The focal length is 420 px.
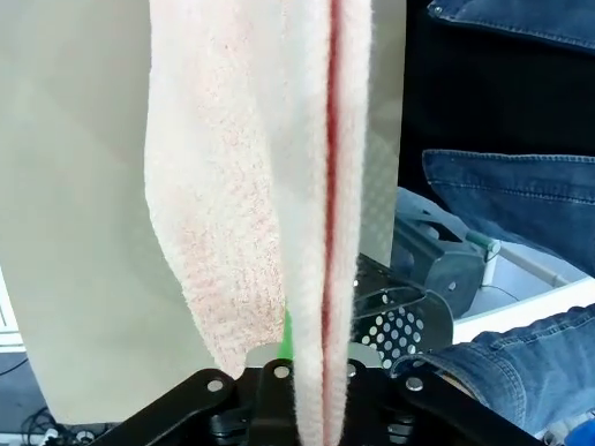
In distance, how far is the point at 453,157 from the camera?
506mm

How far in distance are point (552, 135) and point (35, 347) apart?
2.414ft

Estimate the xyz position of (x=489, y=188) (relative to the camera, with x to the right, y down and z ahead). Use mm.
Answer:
(229, -40, 461)

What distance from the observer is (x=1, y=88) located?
41.1 cm

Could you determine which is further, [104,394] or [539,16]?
[104,394]

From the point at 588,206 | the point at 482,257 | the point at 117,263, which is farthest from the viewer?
the point at 482,257

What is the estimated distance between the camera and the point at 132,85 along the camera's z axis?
18.40 inches

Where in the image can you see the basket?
[393,326]

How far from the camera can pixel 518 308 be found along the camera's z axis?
0.863 meters

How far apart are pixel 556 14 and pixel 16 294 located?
2.479 feet

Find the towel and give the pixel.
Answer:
[262, 159]

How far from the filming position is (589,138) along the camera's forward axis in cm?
32.7

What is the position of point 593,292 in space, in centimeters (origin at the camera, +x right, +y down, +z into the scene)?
(85.2, 20.5, 98.0)

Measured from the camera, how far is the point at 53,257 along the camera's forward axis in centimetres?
50.2

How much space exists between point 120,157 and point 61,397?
0.413m

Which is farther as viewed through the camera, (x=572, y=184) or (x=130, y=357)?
(x=130, y=357)

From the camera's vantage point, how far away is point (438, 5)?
0.468m

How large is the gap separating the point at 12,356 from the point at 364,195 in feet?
5.263

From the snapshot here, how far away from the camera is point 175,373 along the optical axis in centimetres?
62.2
